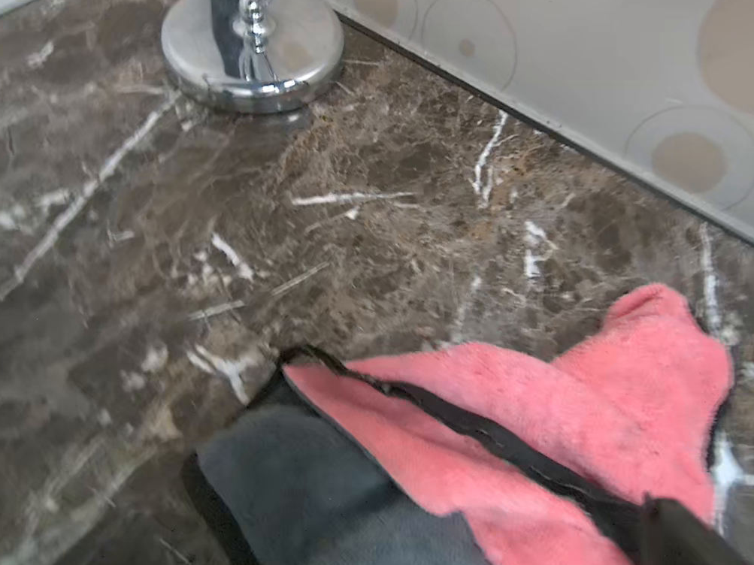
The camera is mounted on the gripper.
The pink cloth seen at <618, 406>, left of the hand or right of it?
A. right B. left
A. right
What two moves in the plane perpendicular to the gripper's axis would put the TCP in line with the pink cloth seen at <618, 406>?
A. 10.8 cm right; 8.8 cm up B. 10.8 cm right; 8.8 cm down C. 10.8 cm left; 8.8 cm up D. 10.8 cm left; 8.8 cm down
B. 10.8 cm right; 8.8 cm down
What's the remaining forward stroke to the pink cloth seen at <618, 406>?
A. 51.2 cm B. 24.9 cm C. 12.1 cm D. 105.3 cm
C. 12.1 cm
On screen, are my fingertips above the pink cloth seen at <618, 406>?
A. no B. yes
A. no
